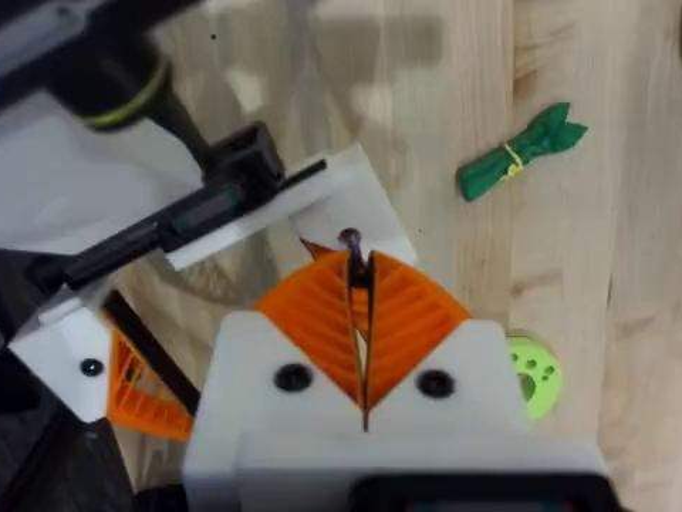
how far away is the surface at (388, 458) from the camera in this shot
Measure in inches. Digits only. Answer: 3.9
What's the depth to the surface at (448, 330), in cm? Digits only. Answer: 13.8
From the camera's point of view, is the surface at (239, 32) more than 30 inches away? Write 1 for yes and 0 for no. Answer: 0
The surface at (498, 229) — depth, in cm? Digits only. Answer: 42.1
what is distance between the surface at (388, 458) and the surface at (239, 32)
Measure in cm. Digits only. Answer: 32.4
